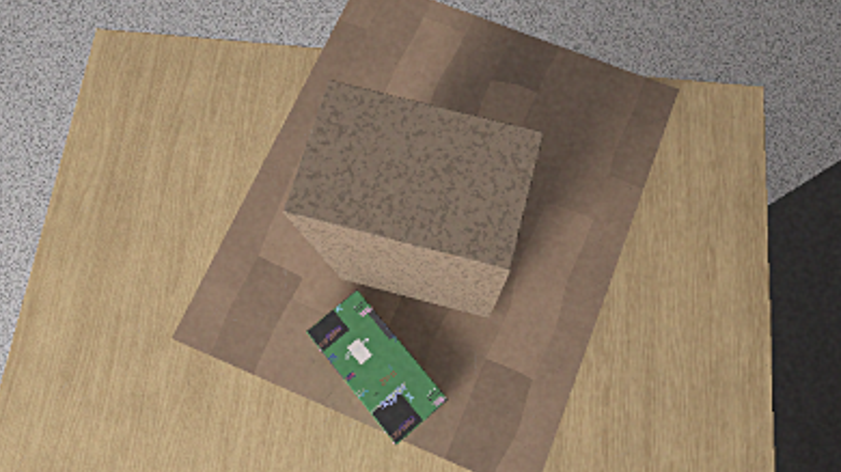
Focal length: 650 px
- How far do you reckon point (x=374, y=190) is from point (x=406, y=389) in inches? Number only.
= 9.0
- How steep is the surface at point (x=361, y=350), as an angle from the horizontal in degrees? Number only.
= 0
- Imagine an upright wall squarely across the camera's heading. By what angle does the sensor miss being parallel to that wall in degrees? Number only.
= 75
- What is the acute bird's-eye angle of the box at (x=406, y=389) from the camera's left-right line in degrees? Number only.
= 50
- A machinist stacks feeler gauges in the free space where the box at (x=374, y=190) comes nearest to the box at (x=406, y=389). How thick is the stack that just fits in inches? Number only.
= 0.3
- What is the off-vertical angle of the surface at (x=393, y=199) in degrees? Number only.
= 90
